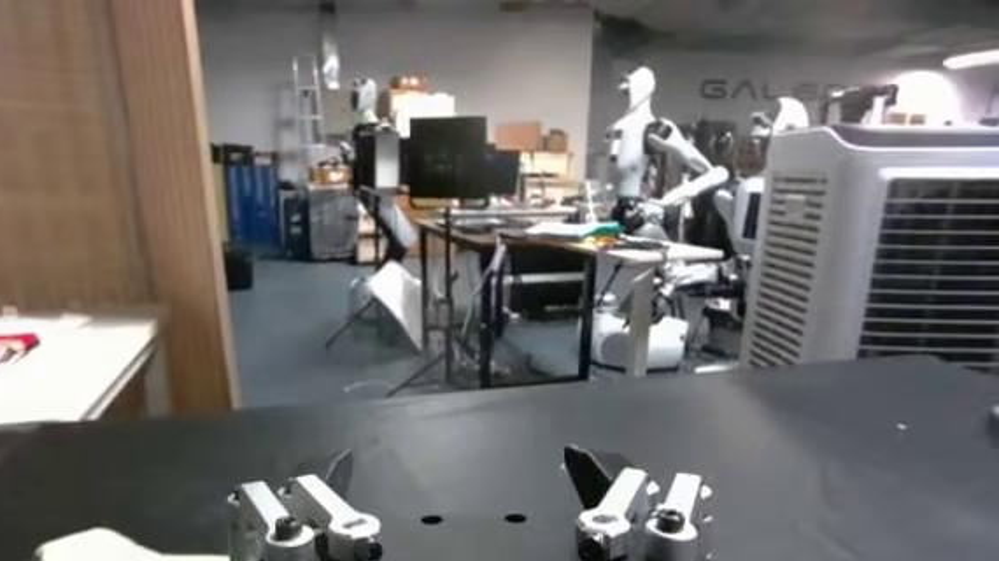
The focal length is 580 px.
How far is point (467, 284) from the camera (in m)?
4.191
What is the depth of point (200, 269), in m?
1.044
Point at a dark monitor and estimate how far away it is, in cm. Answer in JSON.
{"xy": [447, 160], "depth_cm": 228.6}
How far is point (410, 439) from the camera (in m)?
0.578
